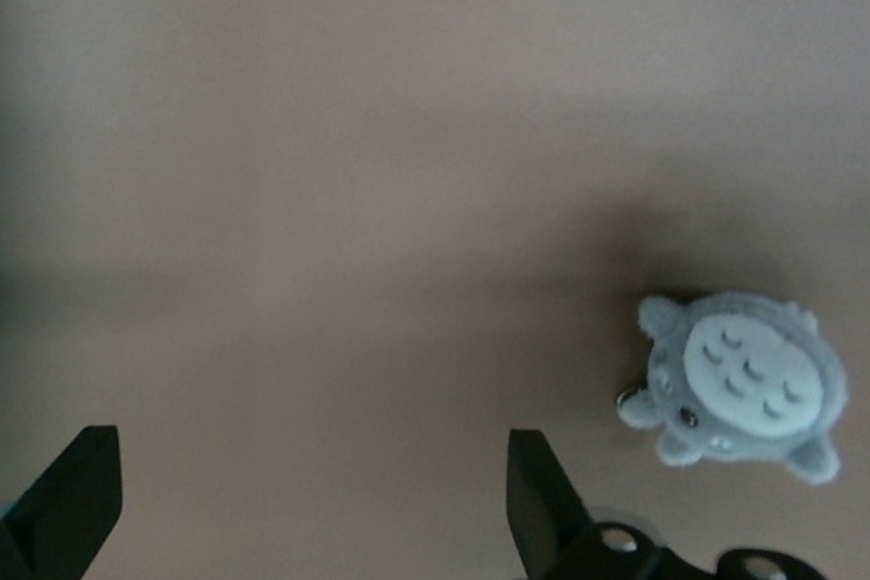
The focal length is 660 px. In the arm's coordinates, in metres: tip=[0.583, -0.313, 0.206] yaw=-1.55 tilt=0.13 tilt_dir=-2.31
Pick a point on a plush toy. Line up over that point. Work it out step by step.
Plush toy: pixel (735, 384)
Where the gripper would land: (301, 264)
Gap right in the picture ≈ 0.224 m
Gap up in the picture ≈ -0.059 m
Picture right, in the arm's axes = (cos(yaw), sin(yaw)) = (cos(-1.55), sin(-1.55)) = (0.021, -1.000)
Picture up, in the arm's axes = (-sin(yaw), cos(yaw)) = (1.000, 0.021)
Move = gap right × picture right + gap up × picture up = 0.224 × (0.021, -1.000) + (-0.059) × (1.000, 0.021) = (-0.054, -0.225) m
New position = tip + move = (0.583, -0.313) + (-0.054, -0.225) = (0.529, -0.538) m
Length of the move = √((-0.054)² + (-0.225)²) = 0.231 m
Lined up before the move (within 0.02 m)? 0.231 ≥ 0.02, so no
